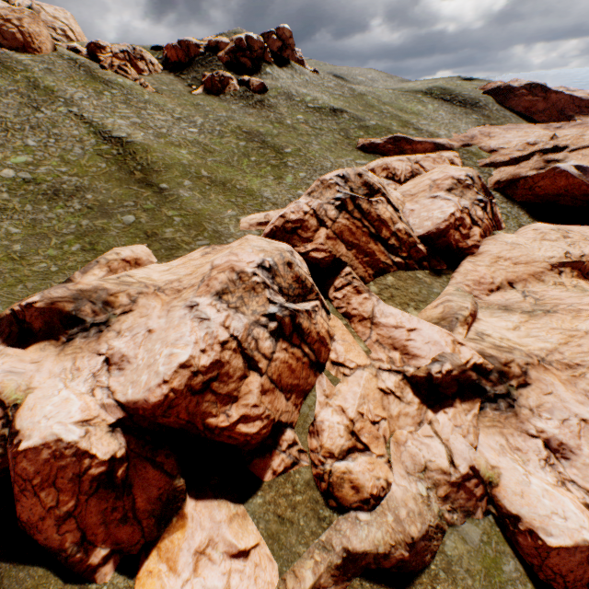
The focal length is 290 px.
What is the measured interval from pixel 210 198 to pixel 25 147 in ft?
68.6

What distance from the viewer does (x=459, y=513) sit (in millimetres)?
16531

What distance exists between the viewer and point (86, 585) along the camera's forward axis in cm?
1290

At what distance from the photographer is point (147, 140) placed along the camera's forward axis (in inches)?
1518

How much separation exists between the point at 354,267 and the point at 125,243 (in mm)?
21843

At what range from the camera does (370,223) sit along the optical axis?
29.3m

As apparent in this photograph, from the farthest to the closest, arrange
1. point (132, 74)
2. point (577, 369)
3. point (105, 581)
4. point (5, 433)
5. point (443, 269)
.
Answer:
point (132, 74) > point (443, 269) > point (577, 369) > point (5, 433) > point (105, 581)

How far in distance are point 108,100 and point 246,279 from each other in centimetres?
4414

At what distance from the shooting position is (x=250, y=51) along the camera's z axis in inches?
2432

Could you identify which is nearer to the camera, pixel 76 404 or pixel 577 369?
pixel 76 404

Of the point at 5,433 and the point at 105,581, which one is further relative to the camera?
the point at 5,433

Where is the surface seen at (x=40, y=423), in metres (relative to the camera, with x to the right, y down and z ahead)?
(-12.09, 6.16, 14.04)

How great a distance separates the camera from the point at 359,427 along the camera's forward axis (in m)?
18.2

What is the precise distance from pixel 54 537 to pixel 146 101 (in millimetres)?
55537

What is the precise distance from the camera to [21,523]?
13.5 metres

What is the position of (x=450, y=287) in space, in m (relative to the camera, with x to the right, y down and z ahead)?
(15.15, -0.67, 28.59)

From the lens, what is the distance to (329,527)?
15.6m

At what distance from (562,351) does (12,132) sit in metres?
58.0

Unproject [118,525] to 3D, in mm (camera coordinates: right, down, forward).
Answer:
(-8271, 10862, 13820)

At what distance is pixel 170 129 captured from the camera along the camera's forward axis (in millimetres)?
43719

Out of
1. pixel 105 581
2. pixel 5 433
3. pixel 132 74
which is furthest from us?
pixel 132 74

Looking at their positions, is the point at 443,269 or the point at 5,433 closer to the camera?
the point at 5,433

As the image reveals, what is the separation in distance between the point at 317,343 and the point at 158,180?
90.4 ft
